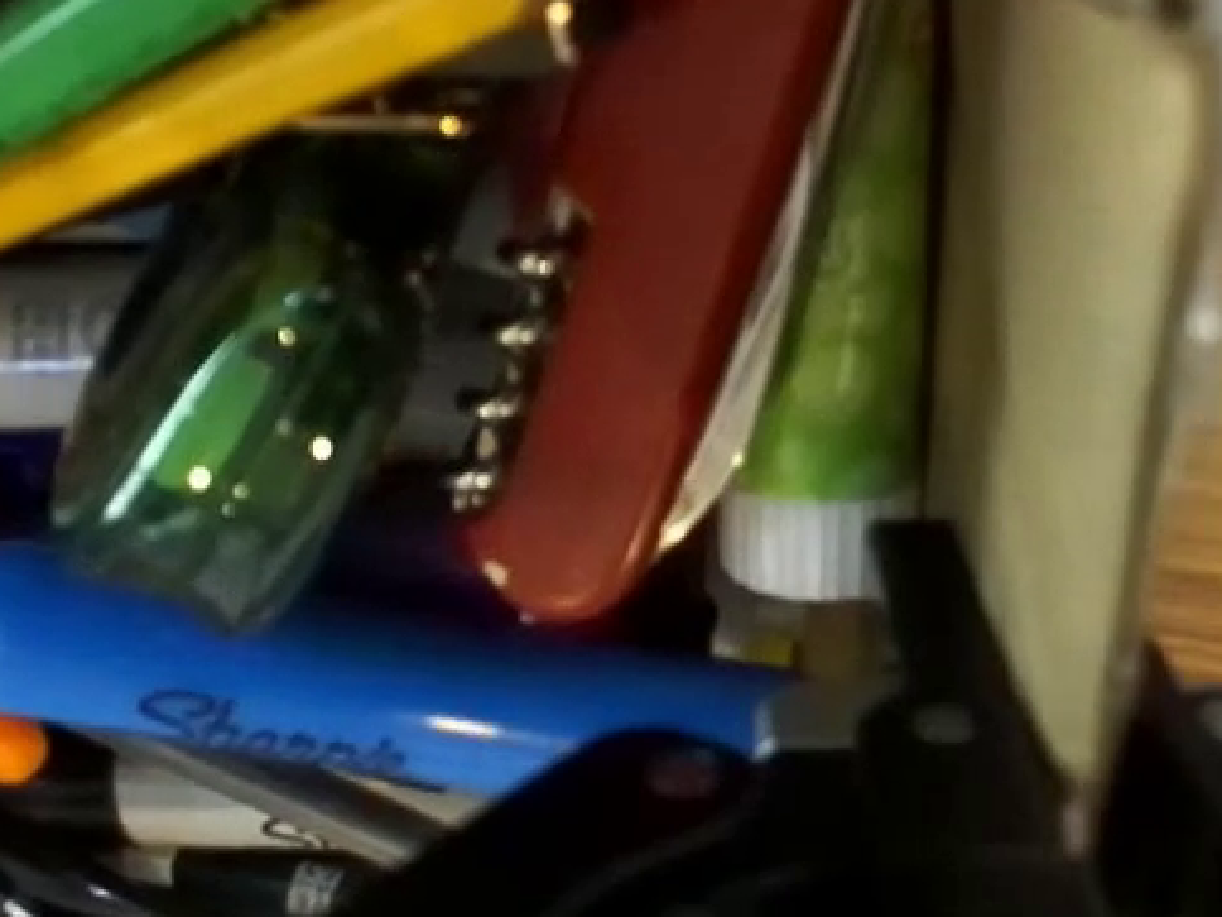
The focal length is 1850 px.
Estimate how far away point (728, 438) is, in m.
0.159
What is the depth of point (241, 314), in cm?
14.4
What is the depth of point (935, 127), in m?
0.155
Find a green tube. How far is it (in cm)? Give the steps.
Position in the image: (824, 481)
Opposite edges: (791, 600), (933, 94)
Apparent size = sqrt((933 - 791)^2 + (600 - 94)^2) = 526 px
Real size: about 4.7 cm
Depth = focal length * real size / apparent size = 1850 * 4.7 / 526 = 16.5 cm
